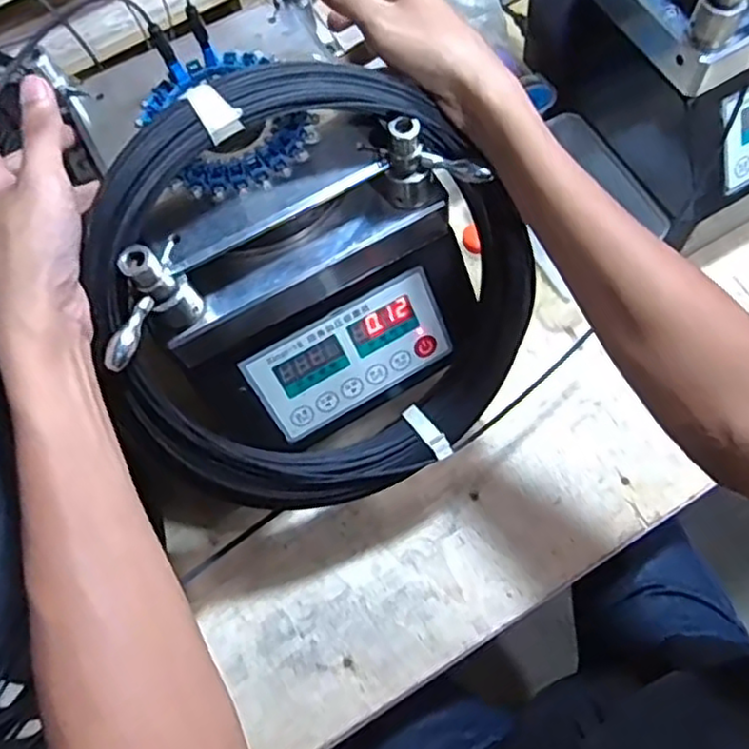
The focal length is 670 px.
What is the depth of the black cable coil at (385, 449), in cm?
45.8
